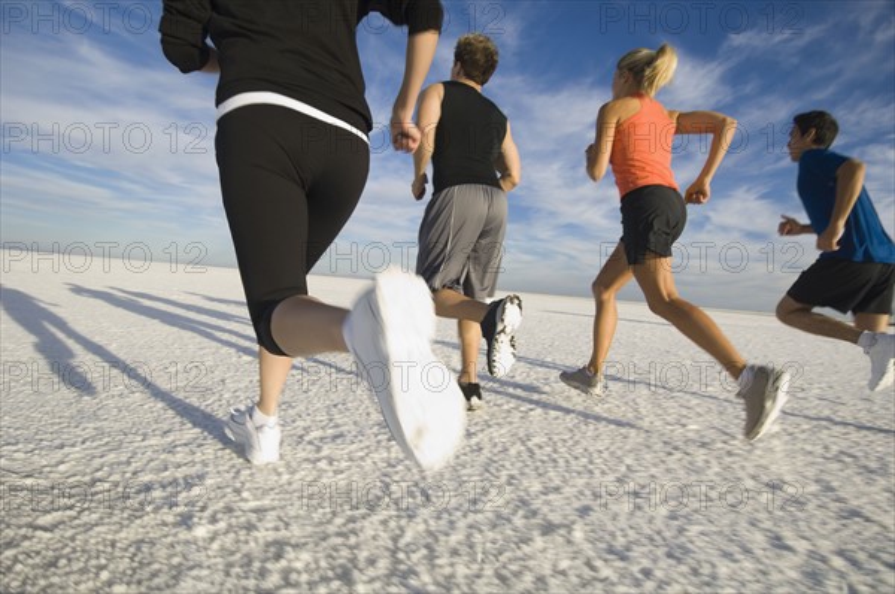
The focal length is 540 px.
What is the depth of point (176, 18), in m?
1.36
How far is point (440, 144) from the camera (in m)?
2.43
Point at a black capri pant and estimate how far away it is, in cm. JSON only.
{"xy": [284, 200], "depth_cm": 130.6}
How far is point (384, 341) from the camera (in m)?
1.01
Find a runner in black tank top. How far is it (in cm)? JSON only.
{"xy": [469, 208], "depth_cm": 237.6}
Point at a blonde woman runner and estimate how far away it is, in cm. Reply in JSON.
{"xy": [661, 227], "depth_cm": 229.7}
